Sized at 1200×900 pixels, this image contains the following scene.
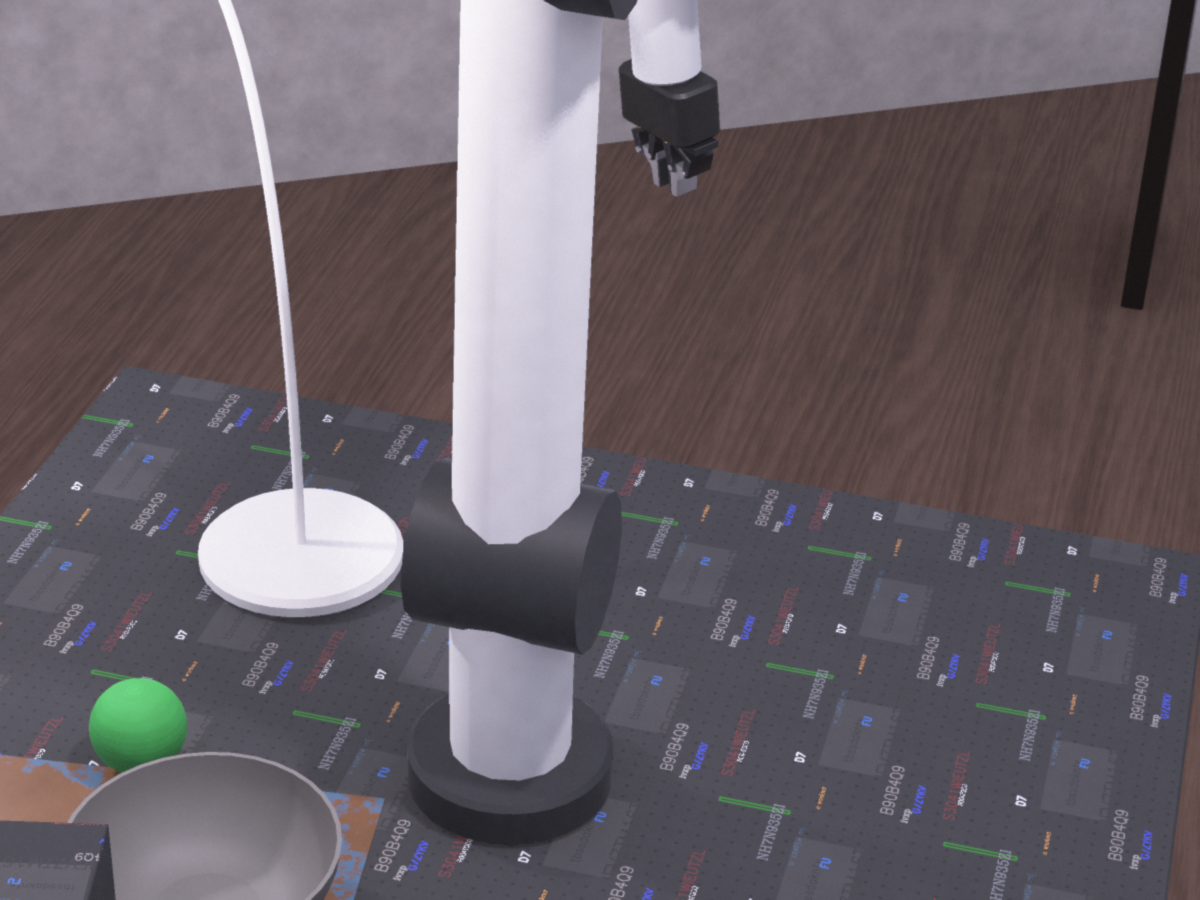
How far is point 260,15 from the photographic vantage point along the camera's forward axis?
13.627 feet

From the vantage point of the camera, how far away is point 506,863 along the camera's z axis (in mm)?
1720

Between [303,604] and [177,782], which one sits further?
[303,604]

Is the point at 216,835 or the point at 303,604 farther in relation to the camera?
the point at 303,604

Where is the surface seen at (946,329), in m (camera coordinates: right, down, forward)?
(0.538, -0.187, 3.987)

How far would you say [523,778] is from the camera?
5.704 feet

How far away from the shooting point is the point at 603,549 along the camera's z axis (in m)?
1.673

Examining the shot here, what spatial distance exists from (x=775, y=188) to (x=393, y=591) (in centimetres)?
249.9

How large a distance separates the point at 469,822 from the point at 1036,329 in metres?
2.436

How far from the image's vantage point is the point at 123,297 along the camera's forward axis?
13.092 ft

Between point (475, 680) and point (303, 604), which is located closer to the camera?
point (475, 680)

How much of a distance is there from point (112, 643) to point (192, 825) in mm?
239

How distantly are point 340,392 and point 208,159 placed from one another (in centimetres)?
68.0

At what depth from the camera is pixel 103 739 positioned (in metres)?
1.747

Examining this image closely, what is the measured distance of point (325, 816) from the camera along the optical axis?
167.3cm

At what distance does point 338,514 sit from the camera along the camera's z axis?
2023mm

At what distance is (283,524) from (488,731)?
0.363m

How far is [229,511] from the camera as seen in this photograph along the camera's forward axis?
2022 millimetres

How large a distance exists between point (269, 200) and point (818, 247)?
2.422m

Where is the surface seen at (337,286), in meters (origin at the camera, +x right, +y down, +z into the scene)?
(-0.413, -0.257, 4.040)

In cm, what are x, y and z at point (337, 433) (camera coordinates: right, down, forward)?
(-22.0, -1.4, 215.3)
